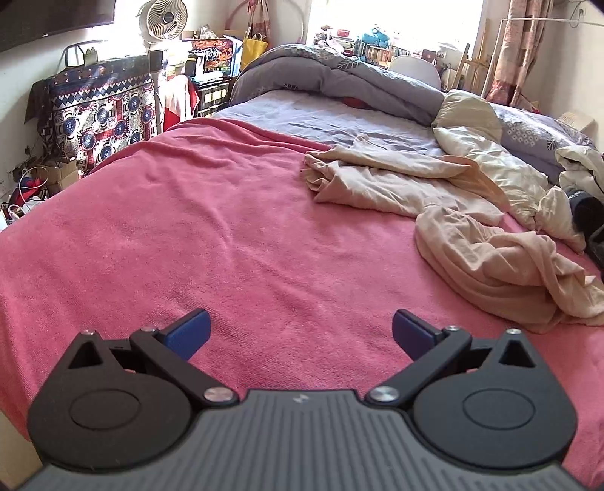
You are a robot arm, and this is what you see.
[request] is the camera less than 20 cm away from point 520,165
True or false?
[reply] False.
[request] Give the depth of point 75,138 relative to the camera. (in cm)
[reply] That's 85.2 cm.
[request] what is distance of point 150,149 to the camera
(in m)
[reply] Its depth is about 0.380 m.
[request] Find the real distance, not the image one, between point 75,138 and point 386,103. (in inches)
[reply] 50.7 in or so.
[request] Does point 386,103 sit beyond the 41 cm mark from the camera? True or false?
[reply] True.
